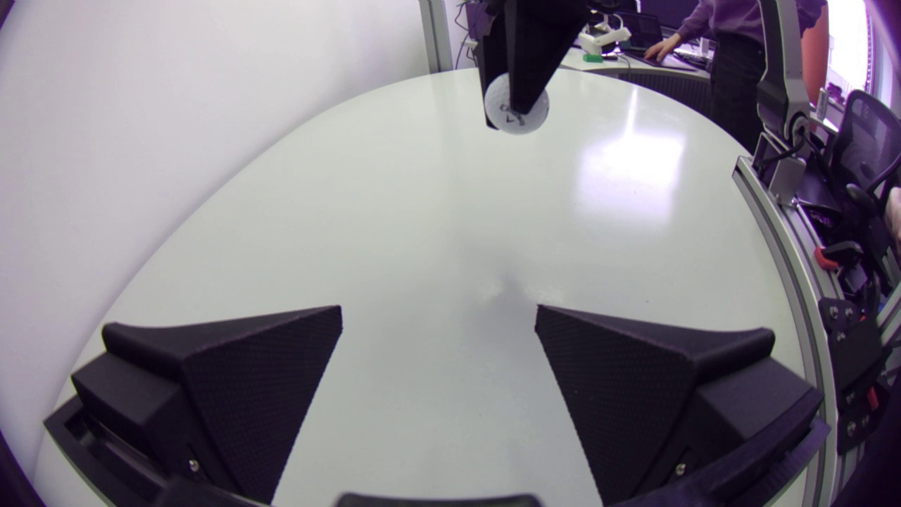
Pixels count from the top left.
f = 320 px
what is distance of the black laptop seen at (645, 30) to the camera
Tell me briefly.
Roughly 958 mm from the viewpoint.
